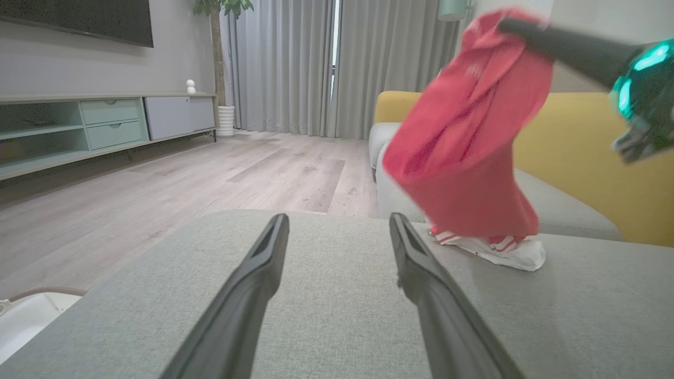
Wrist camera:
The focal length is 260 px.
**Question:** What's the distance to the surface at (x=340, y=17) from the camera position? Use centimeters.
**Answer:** roughly 313.9 cm

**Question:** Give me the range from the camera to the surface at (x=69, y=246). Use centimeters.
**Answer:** roughly 91.1 cm

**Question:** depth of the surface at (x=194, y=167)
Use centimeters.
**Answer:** roughly 189.7 cm

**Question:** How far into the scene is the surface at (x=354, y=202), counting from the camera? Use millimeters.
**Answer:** roughly 1476 mm

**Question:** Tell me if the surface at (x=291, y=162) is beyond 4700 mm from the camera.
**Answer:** no

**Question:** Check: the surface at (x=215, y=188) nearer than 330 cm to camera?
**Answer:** yes

